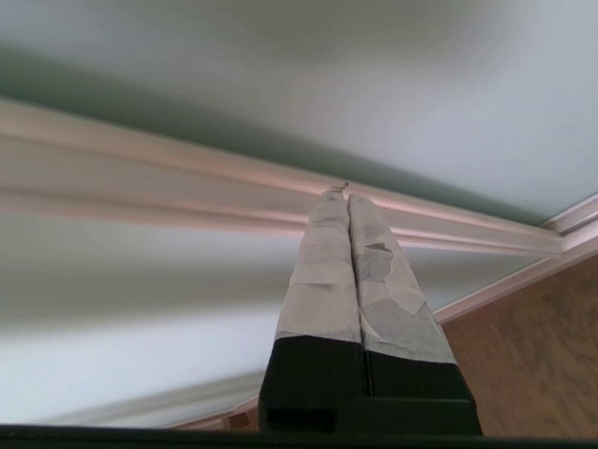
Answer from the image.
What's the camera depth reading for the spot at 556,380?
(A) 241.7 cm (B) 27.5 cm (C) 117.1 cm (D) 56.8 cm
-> D
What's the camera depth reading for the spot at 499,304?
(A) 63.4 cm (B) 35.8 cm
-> A
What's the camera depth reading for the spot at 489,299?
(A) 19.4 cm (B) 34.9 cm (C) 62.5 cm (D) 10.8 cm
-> C
